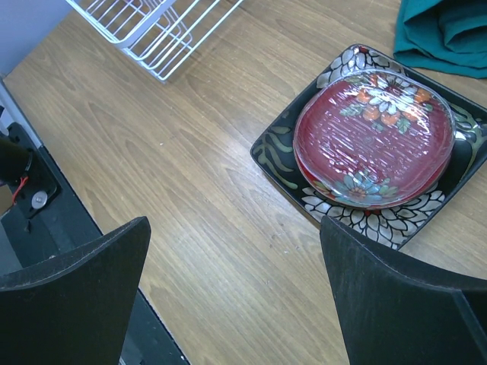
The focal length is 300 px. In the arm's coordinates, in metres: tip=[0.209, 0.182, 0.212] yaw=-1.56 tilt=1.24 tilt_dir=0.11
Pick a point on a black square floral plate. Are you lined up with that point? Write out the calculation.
Black square floral plate: at (391, 227)
Going straight down, the gripper lands at: (291, 262)
Offset right in the picture ≈ 0.102 m
Offset up in the picture ≈ 0.027 m
Picture right, in the arm's axes = (cos(yaw), sin(yaw)) = (cos(-1.56), sin(-1.56)) = (0.011, -1.000)
Picture up, in the arm's axes = (-sin(yaw), cos(yaw)) = (1.000, 0.011)
Move = offset right × picture right + offset up × picture up = 0.102 × (0.011, -1.000) + 0.027 × (1.000, 0.011) = (0.028, -0.102) m
Goal = tip + move = (0.209, 0.182) + (0.028, -0.102) = (0.237, 0.080) m
Length of the move = √(0.028² + (-0.102)²) = 0.106 m
Lined up (within 0.02 m)? 0.106 ≥ 0.02, so no
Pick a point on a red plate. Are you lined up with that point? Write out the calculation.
Red plate: at (374, 134)
Going straight down, the gripper lands at: (291, 262)
Offset right in the picture ≈ 0.101 m
Offset up in the picture ≈ 0.125 m
Picture right, in the arm's axes = (cos(yaw), sin(yaw)) = (cos(-1.56), sin(-1.56)) = (0.011, -1.000)
Picture up, in the arm's axes = (-sin(yaw), cos(yaw)) = (1.000, 0.011)
Move = offset right × picture right + offset up × picture up = 0.101 × (0.011, -1.000) + 0.125 × (1.000, 0.011) = (0.126, -0.100) m
Goal = tip + move = (0.209, 0.182) + (0.126, -0.100) = (0.335, 0.082) m
Length of the move = √(0.126² + (-0.100)²) = 0.161 m
Lined up (within 0.02 m)? 0.161 ≥ 0.02, so no
